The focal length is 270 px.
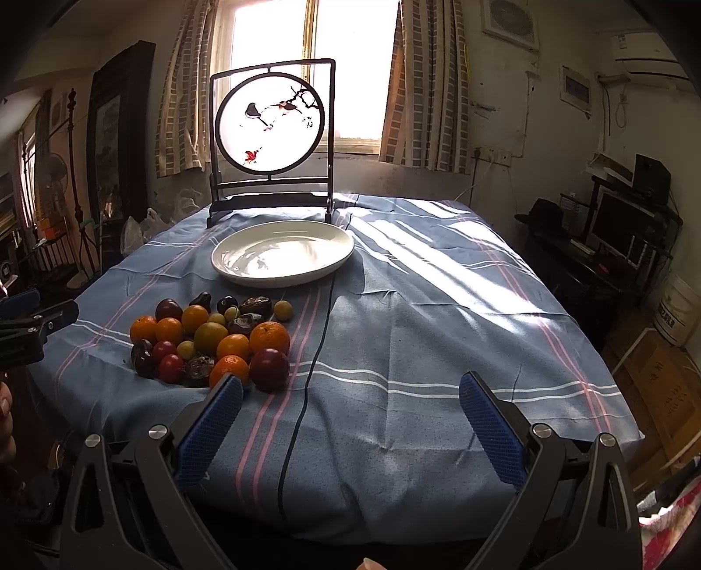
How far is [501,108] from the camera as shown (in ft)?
3.30

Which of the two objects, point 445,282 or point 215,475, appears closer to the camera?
point 215,475

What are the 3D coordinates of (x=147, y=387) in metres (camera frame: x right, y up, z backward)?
(-0.205, -0.089, -0.202)

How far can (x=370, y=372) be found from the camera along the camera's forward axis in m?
0.26

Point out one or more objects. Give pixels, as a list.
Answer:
- black cable [314, 360]

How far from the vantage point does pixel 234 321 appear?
0.30 metres

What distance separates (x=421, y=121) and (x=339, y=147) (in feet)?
1.49

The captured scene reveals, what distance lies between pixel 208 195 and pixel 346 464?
1.65 meters

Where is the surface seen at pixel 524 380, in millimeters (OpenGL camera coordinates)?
(194, -92, -250)

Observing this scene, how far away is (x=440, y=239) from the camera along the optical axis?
59.3 cm

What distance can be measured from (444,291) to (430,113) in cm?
102.9

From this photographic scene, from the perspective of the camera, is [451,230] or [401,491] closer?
[401,491]

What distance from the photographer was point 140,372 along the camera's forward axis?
213 mm

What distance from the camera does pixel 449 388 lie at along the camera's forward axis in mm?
249

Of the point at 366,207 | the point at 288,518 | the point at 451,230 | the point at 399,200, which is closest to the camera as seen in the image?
the point at 288,518

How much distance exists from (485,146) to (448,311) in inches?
50.14

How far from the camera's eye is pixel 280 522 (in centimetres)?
14.6

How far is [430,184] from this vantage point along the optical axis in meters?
1.28
